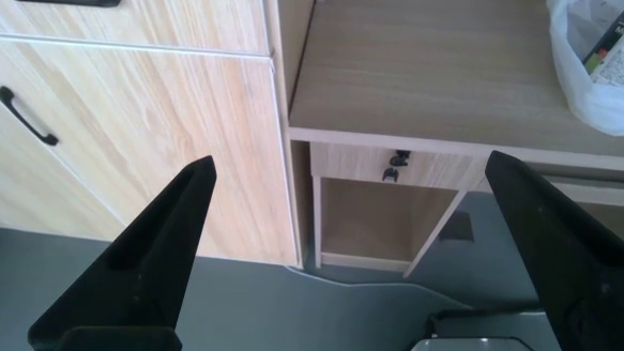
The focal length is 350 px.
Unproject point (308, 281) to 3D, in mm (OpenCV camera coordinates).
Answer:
(-11, 326, 1088)

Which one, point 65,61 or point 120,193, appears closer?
point 65,61

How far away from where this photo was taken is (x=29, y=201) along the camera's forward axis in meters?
0.856

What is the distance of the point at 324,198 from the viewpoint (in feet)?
2.693

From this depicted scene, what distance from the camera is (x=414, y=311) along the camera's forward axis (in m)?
1.038

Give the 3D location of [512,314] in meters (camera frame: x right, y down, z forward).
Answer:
(0.583, 0.405, 1.032)

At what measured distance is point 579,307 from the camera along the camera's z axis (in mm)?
84

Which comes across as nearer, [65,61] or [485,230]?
[65,61]

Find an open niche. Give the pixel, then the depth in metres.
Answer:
(386,228), 1.044 metres

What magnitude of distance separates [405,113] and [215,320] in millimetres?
831

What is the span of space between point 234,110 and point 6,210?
818mm

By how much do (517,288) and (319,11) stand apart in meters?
0.975

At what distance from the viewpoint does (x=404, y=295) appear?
106.1 cm

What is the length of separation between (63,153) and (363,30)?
57.4cm

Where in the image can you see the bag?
(606,56)

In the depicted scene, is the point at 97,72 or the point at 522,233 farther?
the point at 97,72

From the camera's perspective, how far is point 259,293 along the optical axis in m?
1.069

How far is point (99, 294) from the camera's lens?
0.077 metres

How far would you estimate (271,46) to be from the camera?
41.3 cm
